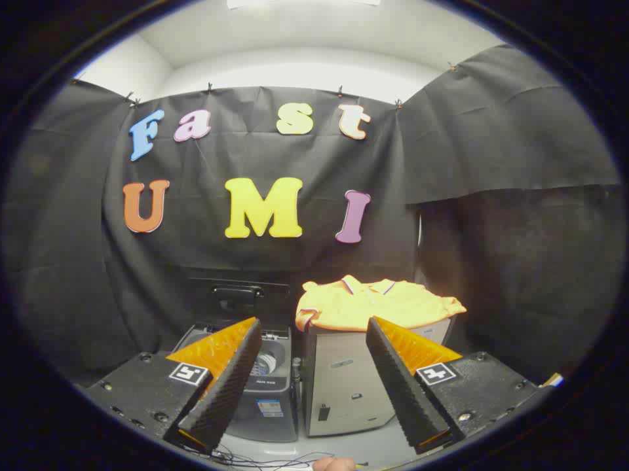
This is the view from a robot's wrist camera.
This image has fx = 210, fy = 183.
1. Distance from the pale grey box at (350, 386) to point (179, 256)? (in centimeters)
Straight-line distance, point (179, 256) to the pale grey box at (350, 386): 97.2 cm.
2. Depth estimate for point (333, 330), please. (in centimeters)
The depth of point (333, 330) is 39.5 cm.
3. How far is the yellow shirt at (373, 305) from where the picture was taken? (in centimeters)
The camera depth at the yellow shirt at (373, 305) is 48.3 cm.
